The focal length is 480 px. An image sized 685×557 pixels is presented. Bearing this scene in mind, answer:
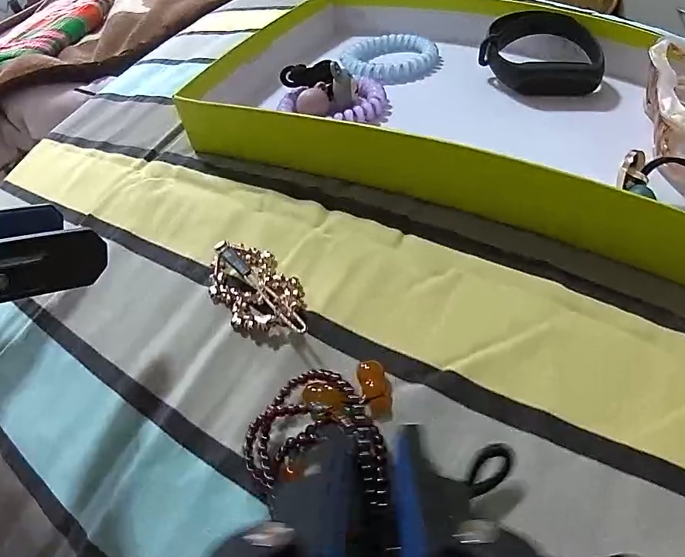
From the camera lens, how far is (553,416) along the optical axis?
0.120 meters

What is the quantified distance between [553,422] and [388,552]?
58 millimetres

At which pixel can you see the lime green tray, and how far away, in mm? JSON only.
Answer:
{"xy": [447, 162], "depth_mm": 155}

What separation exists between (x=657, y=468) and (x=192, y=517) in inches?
5.27

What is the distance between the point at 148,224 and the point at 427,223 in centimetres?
12.4

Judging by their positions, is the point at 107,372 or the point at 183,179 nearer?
the point at 107,372

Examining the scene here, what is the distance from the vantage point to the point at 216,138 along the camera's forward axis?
21.4 cm

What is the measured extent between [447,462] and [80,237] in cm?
12.9

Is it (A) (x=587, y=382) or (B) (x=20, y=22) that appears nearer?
(A) (x=587, y=382)

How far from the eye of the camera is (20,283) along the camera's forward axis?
11.9 cm

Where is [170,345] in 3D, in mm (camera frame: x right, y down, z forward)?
(-61, 23, 160)

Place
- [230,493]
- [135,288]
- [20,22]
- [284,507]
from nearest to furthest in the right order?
[284,507], [230,493], [135,288], [20,22]

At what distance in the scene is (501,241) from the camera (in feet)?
0.531

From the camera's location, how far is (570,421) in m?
0.118

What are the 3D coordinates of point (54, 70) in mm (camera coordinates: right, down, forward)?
(-370, -274, 489)

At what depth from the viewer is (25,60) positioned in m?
0.516

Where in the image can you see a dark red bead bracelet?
(319, 420)

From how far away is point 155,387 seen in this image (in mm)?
151

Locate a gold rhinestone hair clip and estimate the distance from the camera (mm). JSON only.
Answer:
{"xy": [259, 295], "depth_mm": 163}

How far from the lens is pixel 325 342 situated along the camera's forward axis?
0.150 m
